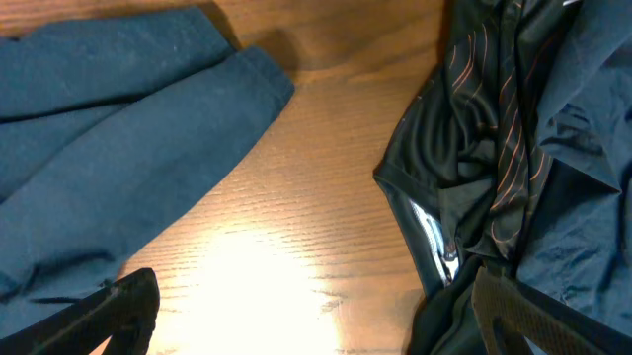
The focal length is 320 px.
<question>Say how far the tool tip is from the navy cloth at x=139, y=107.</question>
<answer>22.1 cm</answer>
